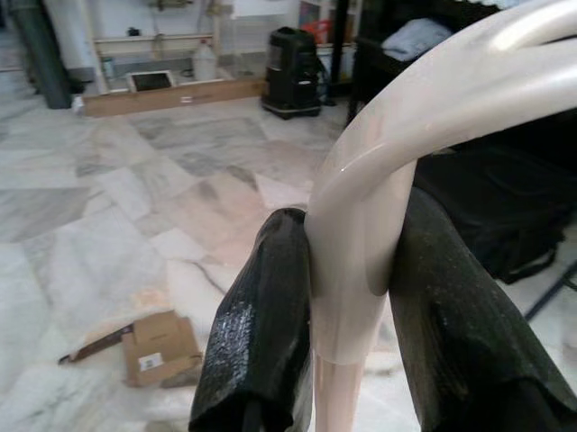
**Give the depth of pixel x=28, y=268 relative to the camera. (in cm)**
101.4 centimetres

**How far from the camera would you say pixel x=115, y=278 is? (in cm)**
100.4 centimetres

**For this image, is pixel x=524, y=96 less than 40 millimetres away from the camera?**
No

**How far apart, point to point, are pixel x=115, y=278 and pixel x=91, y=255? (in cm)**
13.3 centimetres

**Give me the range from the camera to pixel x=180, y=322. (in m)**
0.887 metres

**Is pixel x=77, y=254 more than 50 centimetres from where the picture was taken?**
Yes

